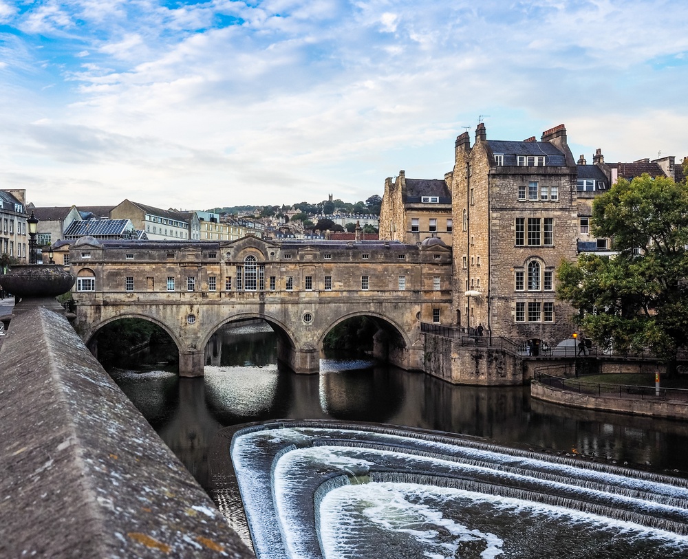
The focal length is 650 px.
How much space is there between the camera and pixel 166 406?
37094 millimetres

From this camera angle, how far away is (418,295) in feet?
161

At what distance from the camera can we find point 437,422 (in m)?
33.6

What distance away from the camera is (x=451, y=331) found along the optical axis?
46.1 meters

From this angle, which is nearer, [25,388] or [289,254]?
[25,388]

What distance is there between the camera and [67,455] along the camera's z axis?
3854 millimetres

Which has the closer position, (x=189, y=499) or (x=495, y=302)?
(x=189, y=499)

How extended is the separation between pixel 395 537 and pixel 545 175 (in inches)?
1282

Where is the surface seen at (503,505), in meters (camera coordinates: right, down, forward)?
(5.27, 7.44, 21.50)

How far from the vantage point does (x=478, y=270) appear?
151ft

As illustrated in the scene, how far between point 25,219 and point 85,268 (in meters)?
30.8

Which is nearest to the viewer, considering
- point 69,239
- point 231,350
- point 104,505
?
point 104,505

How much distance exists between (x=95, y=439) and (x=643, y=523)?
64.8 ft

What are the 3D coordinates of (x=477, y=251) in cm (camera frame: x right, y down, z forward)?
(951, -196, 4638)

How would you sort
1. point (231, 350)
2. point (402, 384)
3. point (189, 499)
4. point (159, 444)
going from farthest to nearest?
1. point (231, 350)
2. point (402, 384)
3. point (159, 444)
4. point (189, 499)

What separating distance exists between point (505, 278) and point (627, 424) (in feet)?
49.2

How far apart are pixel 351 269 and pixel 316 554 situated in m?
31.9

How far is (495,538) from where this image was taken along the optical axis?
18.8 meters

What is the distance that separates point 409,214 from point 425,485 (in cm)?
3731

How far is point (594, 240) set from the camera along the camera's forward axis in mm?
51719

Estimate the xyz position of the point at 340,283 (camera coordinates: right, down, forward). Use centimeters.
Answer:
(-23, 30, 4781)

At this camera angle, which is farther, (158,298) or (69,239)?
(69,239)

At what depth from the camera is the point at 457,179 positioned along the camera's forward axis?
165 ft
